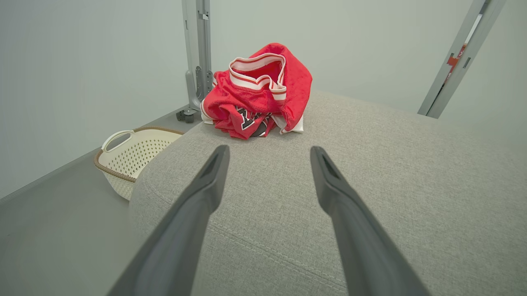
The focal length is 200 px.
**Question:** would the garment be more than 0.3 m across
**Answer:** no

